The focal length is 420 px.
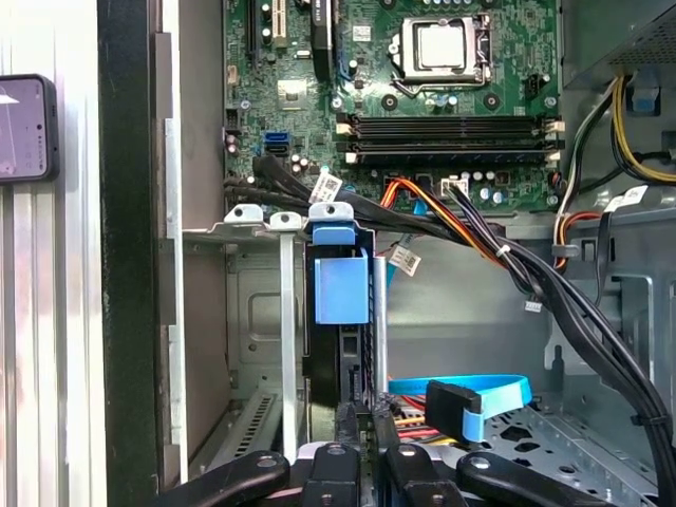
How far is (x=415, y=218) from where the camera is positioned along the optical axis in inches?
10.08

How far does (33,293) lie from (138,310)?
0.788ft

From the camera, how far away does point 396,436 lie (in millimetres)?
124

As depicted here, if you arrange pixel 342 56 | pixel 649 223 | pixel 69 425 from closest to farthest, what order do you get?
1. pixel 649 223
2. pixel 342 56
3. pixel 69 425

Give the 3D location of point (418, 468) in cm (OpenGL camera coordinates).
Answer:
(1.9, -4.9, -9.7)

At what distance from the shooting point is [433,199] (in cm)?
25.7

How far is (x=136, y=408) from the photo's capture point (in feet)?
0.482

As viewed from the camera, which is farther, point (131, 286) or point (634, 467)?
point (634, 467)

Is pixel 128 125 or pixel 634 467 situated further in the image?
pixel 634 467

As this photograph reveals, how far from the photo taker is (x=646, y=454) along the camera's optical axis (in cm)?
22.6

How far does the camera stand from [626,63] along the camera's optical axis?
274mm

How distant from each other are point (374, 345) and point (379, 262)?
0.035 meters

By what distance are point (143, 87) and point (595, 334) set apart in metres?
0.245

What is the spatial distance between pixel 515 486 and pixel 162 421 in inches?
4.70

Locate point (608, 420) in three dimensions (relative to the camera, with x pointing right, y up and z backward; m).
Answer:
(0.170, -0.102, -0.260)

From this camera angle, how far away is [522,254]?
250 mm

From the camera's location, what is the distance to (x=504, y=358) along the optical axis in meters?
0.323

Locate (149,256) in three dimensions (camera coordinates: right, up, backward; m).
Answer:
(-0.066, 0.001, -0.146)

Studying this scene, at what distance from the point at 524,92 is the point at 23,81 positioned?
37.0 centimetres

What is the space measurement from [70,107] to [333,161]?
0.209 m

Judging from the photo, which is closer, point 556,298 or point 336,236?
point 336,236

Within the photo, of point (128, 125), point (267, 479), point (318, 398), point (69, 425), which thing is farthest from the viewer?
point (69, 425)

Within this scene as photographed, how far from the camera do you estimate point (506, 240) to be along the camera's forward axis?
257 mm
